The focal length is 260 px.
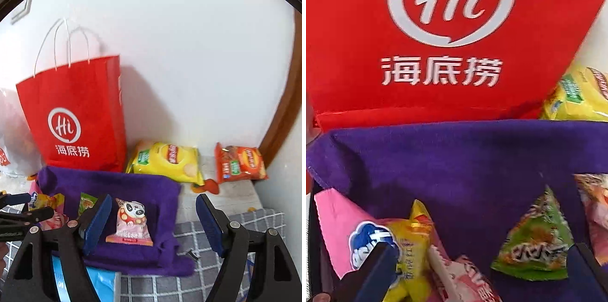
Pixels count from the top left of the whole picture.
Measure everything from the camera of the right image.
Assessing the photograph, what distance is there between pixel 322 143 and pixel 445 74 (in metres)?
0.12

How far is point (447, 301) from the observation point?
0.13 metres

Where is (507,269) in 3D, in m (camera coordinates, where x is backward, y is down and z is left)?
(-0.181, 0.089, -0.037)

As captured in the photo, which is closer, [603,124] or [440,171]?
[440,171]

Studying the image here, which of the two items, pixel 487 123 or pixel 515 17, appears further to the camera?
pixel 487 123

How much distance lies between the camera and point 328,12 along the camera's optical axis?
140 mm

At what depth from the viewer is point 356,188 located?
0.21 metres

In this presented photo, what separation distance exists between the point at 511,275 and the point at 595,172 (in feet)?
0.53

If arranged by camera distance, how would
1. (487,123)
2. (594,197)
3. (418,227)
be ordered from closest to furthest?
(418,227), (594,197), (487,123)

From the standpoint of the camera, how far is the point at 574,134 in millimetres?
271

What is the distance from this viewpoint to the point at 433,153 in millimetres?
243

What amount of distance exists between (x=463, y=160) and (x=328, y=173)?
12.2 centimetres

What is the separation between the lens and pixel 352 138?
0.22 metres

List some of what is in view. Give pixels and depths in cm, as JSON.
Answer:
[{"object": "green triangular packet", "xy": [535, 247], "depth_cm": 17.7}, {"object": "strawberry packet", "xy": [471, 300], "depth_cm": 13.4}, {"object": "purple towel", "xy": [486, 171], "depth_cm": 24.7}]

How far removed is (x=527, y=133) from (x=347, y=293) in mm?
225

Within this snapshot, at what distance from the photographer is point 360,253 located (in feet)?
0.42

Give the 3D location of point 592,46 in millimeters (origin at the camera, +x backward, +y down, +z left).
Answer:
(-329, -161, -195)

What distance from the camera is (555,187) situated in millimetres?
246
